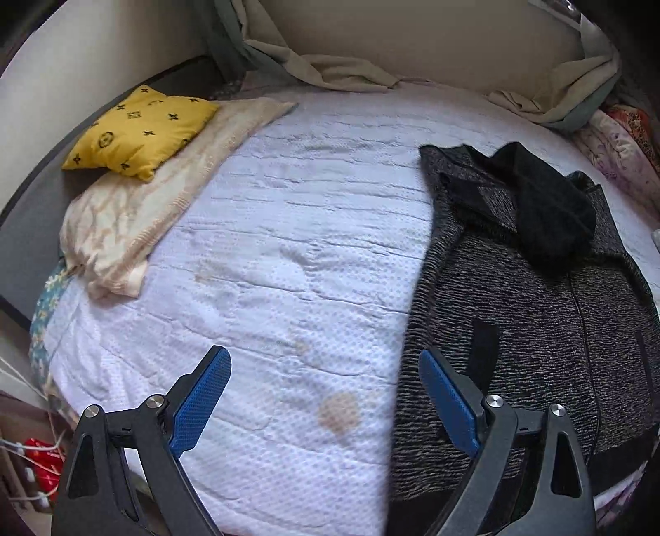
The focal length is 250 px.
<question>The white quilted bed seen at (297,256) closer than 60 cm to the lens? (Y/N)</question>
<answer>Y</answer>
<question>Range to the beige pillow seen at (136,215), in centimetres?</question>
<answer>33.8 cm</answer>
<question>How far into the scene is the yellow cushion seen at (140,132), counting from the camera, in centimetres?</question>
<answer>36.6 cm</answer>
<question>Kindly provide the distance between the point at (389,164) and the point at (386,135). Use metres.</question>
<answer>0.104 m</answer>
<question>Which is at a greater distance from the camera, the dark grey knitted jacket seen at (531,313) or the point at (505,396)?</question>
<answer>the dark grey knitted jacket seen at (531,313)</answer>
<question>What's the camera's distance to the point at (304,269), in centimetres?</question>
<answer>28.4 cm</answer>
